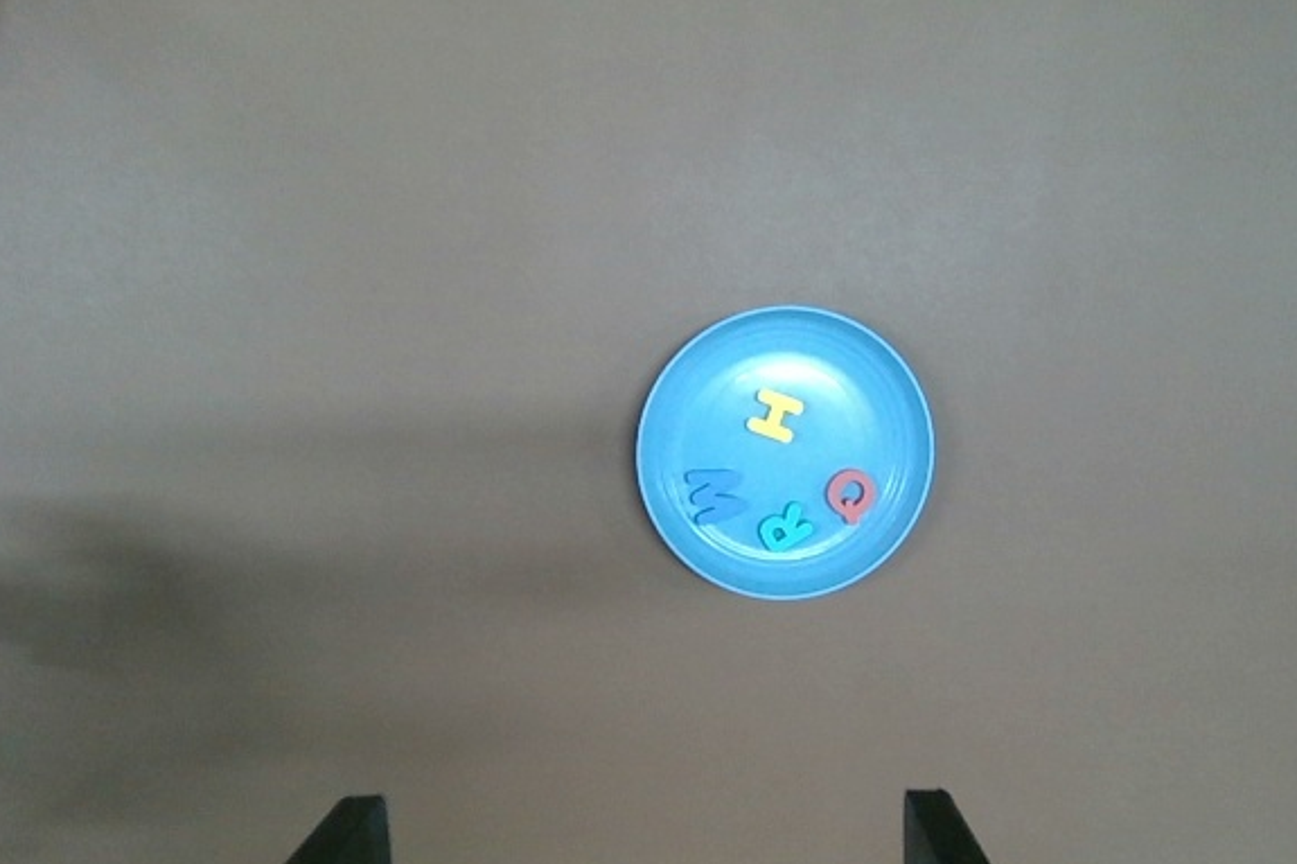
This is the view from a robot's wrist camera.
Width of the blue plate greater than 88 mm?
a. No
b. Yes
b.
